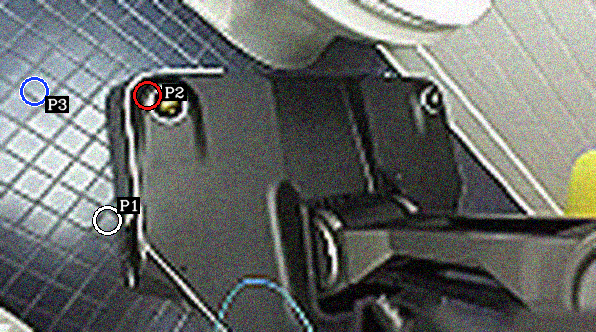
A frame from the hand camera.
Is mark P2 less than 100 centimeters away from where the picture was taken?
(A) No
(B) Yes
(B) Yes
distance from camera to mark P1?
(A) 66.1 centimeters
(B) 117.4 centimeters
(A) 66.1 centimeters
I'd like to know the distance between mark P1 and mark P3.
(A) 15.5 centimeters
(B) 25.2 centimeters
(B) 25.2 centimeters
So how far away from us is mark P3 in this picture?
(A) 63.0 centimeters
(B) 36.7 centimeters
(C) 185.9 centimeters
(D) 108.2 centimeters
(A) 63.0 centimeters
